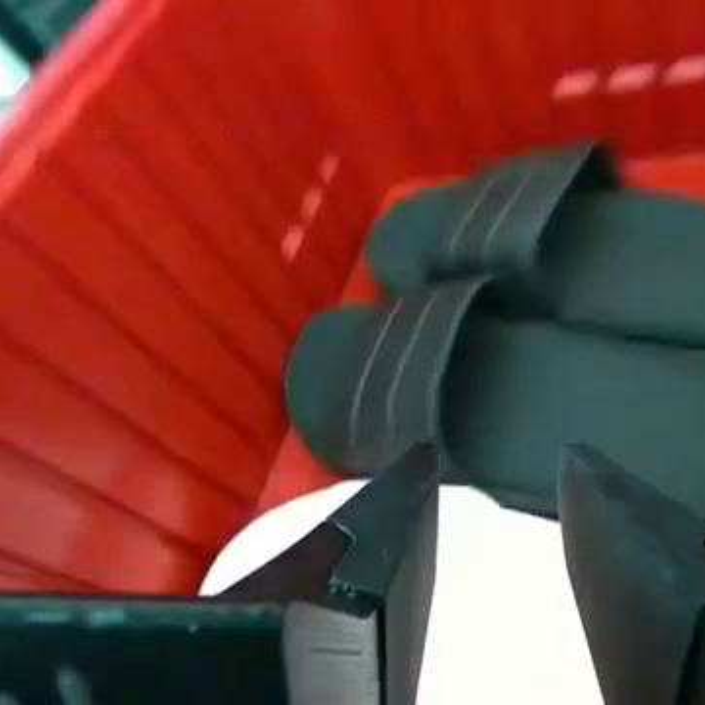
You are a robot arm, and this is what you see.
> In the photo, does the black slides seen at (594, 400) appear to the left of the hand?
no
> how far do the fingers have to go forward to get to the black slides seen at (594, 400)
To be level with the black slides seen at (594, 400), the gripper must still advance 159 millimeters.
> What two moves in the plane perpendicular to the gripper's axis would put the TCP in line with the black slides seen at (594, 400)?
The alignment correction needed for the black slides seen at (594, 400) in the end effector's frame is 56 millimeters right and 57 millimeters down.
